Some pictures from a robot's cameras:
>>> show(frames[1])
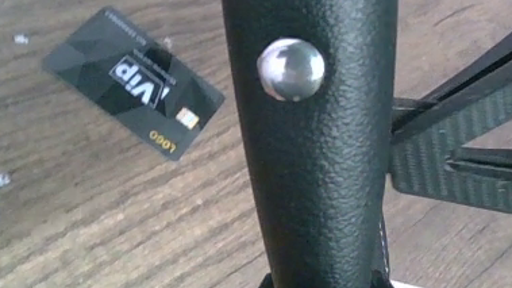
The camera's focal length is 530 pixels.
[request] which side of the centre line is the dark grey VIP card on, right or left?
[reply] left
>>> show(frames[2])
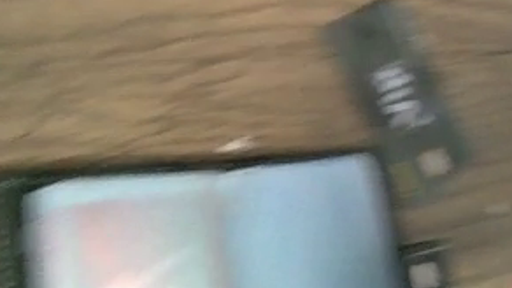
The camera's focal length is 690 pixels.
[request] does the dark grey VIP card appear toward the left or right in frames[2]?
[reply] right
